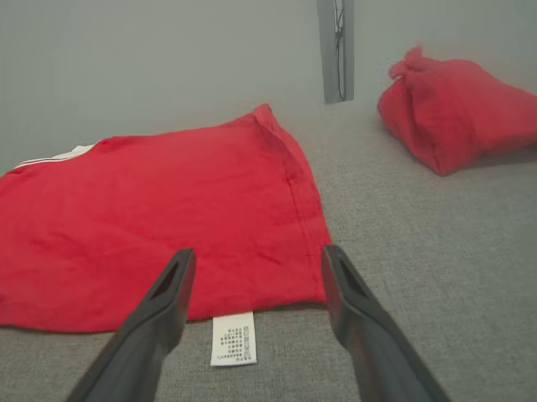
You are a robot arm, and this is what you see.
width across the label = 2.5 centimeters
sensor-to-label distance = 17.9 centimeters
